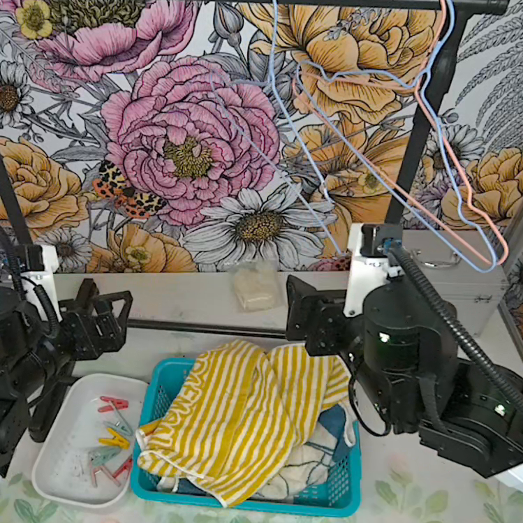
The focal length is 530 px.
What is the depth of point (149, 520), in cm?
87.3
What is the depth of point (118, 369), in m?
1.07
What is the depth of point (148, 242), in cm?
120.1
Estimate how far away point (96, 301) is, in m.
0.61
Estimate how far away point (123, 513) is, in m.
0.89
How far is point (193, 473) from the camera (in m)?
0.78
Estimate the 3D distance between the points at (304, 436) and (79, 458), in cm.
40.3
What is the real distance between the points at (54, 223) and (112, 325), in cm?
63.8
